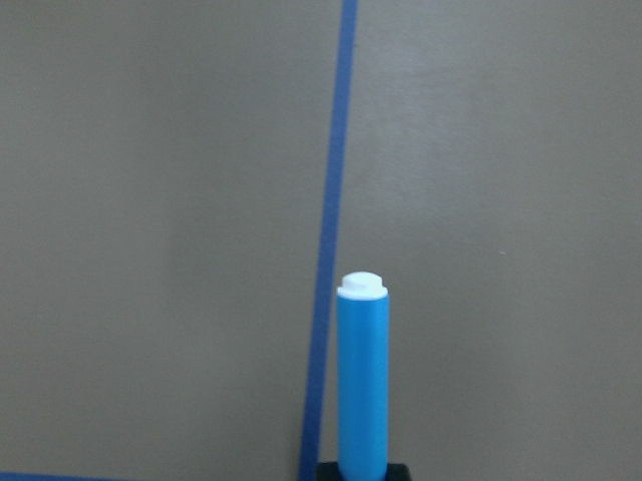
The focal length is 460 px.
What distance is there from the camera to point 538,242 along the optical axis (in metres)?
0.269

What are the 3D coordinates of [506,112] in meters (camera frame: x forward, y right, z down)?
(0.286, 0.114, -0.078)

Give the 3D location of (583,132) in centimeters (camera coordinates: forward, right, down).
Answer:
(28.2, 16.0, -6.5)

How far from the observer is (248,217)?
0.902 ft

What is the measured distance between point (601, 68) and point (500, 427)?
8.99 inches

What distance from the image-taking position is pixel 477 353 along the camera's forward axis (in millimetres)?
256

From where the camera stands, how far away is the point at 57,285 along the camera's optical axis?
10.55 inches

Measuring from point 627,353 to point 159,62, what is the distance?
12.92 inches

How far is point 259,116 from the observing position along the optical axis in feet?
0.947

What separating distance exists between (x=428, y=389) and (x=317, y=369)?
0.202 feet

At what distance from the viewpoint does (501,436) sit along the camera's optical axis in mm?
247

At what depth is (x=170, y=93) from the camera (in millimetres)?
293

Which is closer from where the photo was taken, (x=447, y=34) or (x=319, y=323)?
(x=319, y=323)

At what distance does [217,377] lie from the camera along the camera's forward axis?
0.255m

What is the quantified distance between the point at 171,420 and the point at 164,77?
208mm

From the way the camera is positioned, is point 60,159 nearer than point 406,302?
No

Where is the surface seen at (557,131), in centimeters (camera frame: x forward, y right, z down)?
(28.3, 14.5, -6.6)

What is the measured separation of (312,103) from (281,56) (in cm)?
3.9

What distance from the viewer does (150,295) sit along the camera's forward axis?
26.6 centimetres

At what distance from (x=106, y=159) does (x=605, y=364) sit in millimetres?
313

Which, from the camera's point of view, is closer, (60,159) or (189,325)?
(189,325)
